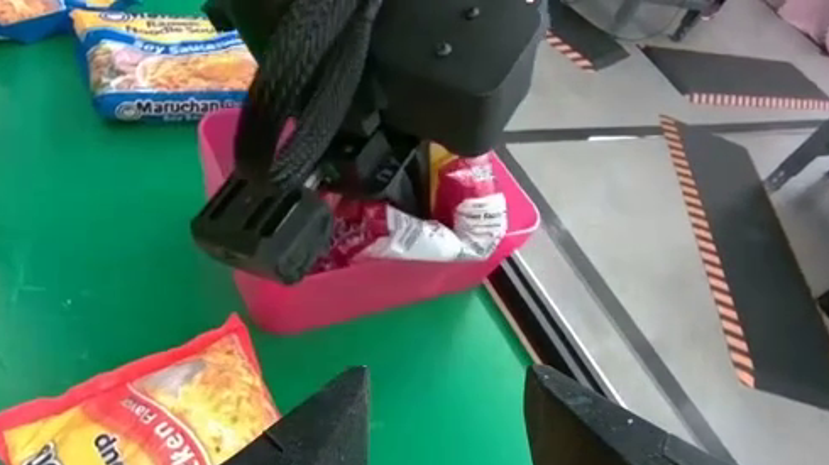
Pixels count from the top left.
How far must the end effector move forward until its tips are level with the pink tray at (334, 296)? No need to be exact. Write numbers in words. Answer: seven inches
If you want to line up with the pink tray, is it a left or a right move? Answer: left
